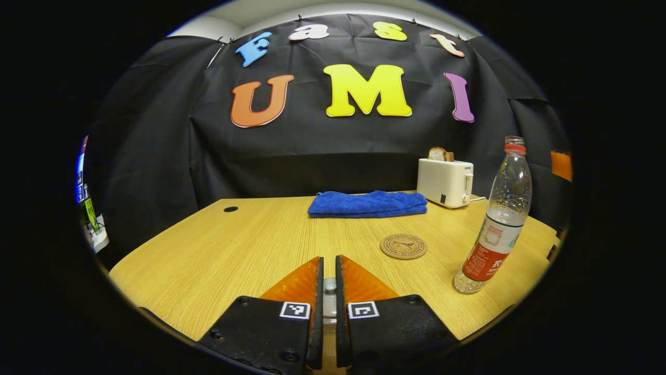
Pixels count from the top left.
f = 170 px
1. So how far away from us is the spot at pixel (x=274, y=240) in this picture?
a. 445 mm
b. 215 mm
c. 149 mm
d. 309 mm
d
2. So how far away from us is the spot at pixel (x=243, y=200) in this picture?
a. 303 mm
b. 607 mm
b
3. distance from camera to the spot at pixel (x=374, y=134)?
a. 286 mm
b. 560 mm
b
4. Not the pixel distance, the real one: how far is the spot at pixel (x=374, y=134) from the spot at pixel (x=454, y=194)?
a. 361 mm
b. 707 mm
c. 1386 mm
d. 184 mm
a
